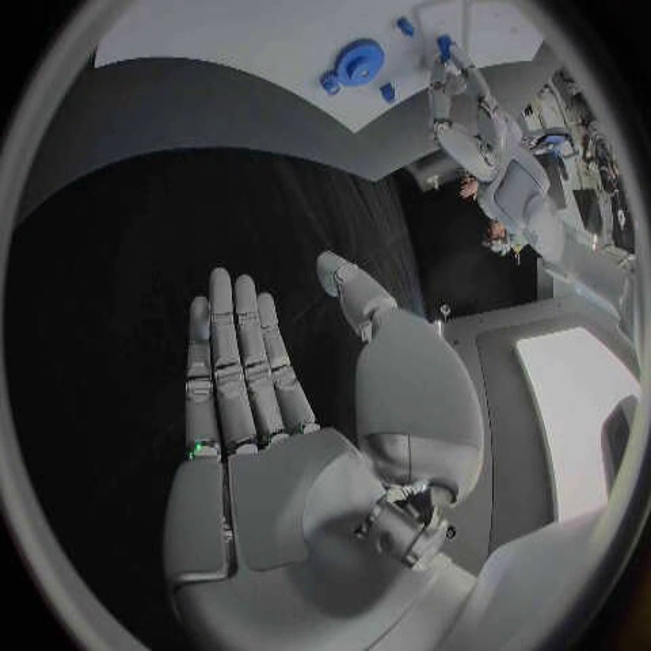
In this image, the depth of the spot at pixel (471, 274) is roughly 2.04 m.
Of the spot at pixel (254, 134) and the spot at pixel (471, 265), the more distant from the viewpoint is the spot at pixel (471, 265).
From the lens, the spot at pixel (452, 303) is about 2.42 m away.
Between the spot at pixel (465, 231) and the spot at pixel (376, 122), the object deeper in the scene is the spot at pixel (465, 231).
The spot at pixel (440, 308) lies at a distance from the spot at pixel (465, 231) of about 1.07 m.
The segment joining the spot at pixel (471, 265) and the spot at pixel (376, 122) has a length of 2.64 m.
